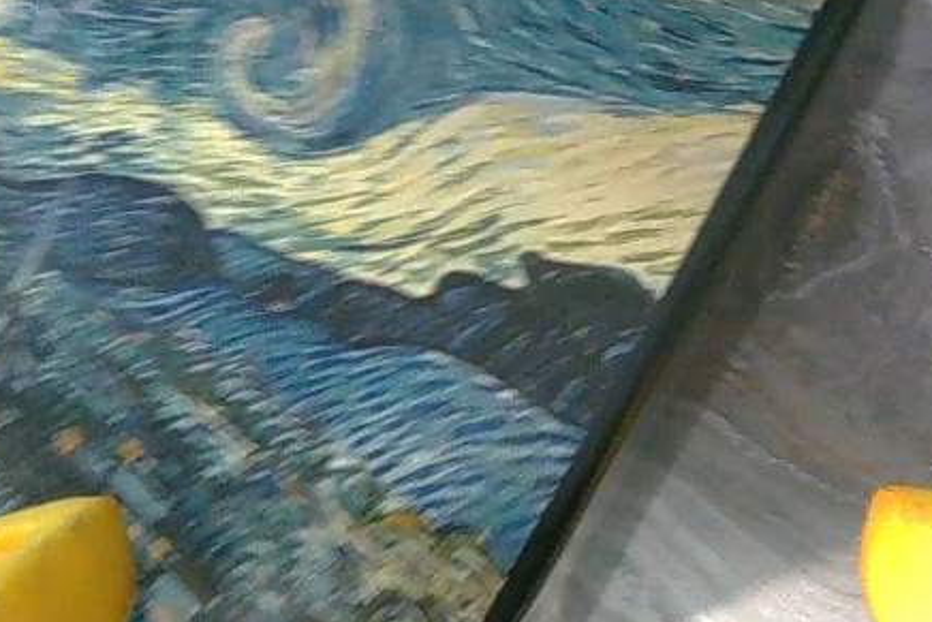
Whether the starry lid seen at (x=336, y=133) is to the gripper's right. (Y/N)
N

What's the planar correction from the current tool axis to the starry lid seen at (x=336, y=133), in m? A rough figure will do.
left by 0.02 m; up by 0.03 m

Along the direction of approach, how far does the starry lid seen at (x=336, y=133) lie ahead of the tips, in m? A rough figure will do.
0.05 m

